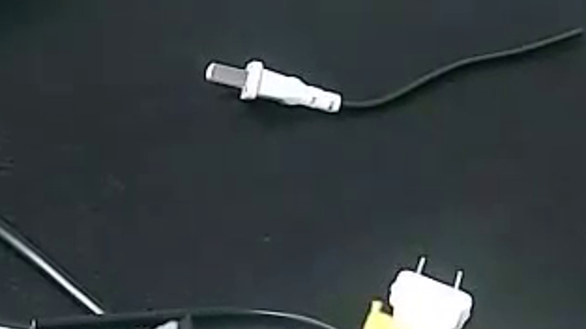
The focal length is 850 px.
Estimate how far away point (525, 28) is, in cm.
38.6
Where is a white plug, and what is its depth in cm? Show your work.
Position in the image: (429, 307)
Edge pixels: (393, 283), (466, 319)
Span in pixels = sqrt((466 - 393)^2 + (319 - 283)^2) = 81 px
True span ≈ 2.5 cm
Depth = focal length * true span / span in pixels = 850 * 2.5 / 81 = 26.2 cm
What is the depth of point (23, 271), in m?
0.275
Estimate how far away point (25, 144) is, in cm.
31.4
